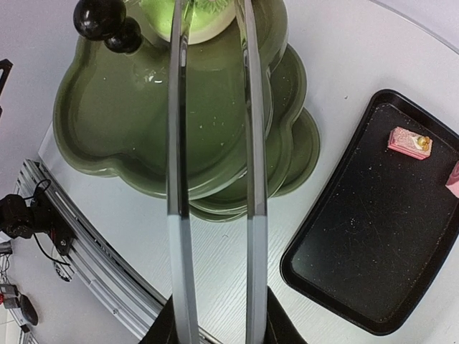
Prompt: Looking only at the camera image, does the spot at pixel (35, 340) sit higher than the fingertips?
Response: No

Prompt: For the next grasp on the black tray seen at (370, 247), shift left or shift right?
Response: Right

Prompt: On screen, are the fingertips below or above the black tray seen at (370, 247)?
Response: Below

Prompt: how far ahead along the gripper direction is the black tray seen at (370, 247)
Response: Roughly 17.3 centimetres

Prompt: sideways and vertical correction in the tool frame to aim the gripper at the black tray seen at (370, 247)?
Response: 22.6 centimetres right, then 15.7 centimetres down

